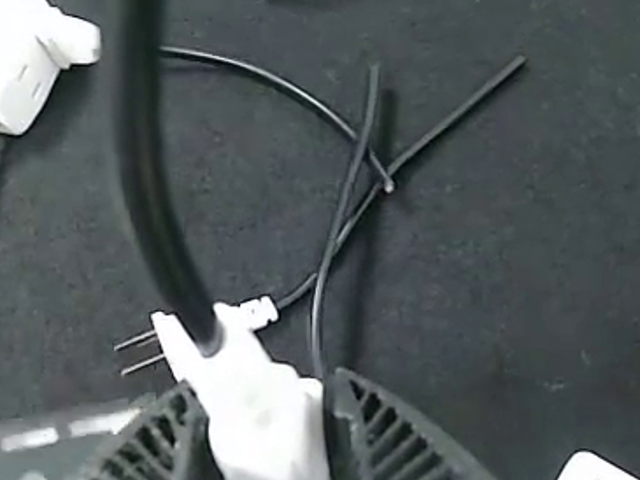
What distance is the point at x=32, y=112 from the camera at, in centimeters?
It's 31.3 cm away.
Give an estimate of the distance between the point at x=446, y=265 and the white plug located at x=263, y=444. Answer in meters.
~0.152 m
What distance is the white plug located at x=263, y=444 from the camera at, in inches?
Estimated at 4.4 in.
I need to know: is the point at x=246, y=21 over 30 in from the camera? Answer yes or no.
no
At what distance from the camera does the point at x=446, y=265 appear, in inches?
10.0 in or so.
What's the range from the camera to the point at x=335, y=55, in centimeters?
The depth is 30.1 cm.
